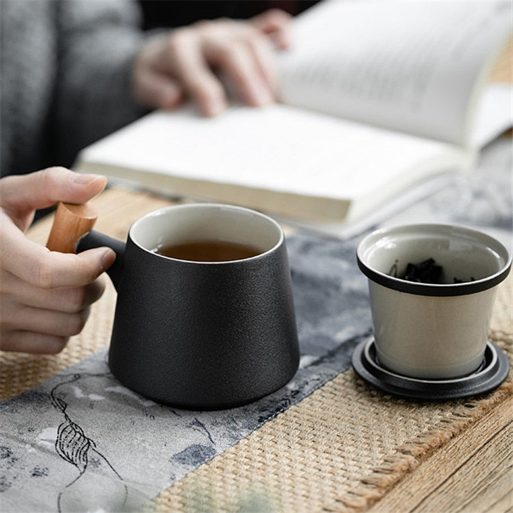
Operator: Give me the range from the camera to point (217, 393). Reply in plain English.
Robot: It's about 602 mm away.
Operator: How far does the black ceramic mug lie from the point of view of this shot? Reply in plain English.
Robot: The camera is 589 mm from the black ceramic mug.
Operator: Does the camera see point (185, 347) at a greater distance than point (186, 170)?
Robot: nope
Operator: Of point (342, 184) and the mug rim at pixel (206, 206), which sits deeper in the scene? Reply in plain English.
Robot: I'd go with point (342, 184).
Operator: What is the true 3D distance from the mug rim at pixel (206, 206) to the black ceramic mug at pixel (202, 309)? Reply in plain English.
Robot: About 83 mm, straight-line.
